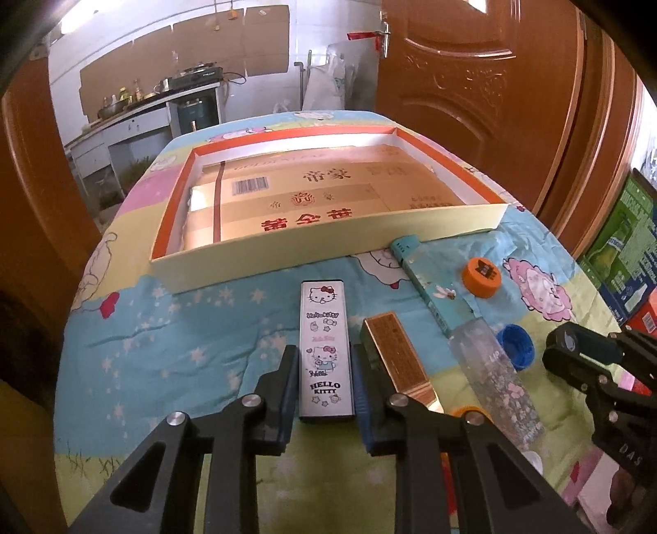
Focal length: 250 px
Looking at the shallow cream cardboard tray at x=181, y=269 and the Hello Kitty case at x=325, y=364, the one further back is the shallow cream cardboard tray.
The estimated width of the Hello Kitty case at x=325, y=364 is 2 cm.
